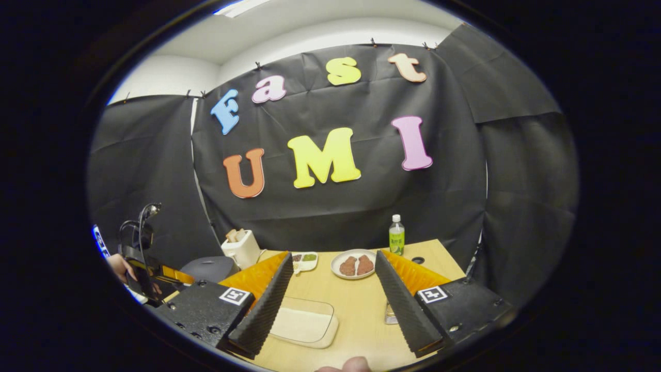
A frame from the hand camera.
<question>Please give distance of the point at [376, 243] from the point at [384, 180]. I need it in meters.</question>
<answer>Just about 0.384 meters.</answer>
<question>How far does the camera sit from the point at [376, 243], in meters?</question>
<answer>About 0.828 meters.</answer>
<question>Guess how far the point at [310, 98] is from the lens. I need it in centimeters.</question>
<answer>About 79.4 centimeters.</answer>
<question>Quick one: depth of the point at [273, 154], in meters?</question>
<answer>I'd say 0.840 meters.</answer>
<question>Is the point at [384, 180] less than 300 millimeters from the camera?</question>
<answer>No</answer>
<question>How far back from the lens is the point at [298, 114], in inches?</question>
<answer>The depth is 32.0 inches.</answer>
